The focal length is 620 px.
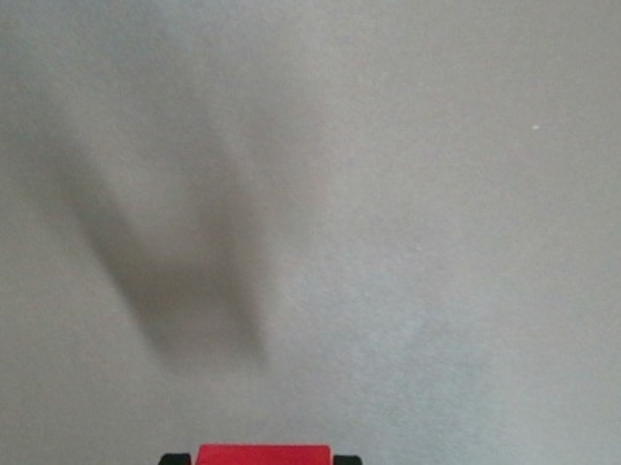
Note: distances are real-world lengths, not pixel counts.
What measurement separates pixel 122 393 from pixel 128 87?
10.8cm

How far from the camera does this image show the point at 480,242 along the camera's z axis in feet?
0.720

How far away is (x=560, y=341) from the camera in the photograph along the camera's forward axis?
234 mm

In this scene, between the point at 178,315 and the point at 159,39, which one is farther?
the point at 178,315

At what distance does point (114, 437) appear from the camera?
226 millimetres

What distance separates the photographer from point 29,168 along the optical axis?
20.2cm

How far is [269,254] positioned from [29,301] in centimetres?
8.5

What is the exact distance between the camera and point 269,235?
0.698ft

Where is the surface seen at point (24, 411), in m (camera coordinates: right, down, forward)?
(-0.105, 0.066, 0.220)

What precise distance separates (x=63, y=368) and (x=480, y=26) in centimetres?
18.2

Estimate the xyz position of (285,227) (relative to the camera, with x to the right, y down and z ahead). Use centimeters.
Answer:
(-0.9, -0.1, 21.3)

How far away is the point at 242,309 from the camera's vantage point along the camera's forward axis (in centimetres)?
21.7

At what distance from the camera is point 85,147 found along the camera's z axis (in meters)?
0.202

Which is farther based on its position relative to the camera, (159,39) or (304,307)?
(304,307)

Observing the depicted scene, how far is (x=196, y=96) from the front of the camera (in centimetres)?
20.1

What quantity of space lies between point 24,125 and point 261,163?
0.076 meters

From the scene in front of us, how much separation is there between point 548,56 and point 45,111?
0.530 ft

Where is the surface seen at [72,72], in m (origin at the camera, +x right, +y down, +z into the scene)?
(-0.074, -0.050, 0.196)

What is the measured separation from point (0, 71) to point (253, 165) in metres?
0.083

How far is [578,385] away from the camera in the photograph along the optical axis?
0.240 meters

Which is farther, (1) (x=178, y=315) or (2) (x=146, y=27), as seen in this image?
(1) (x=178, y=315)
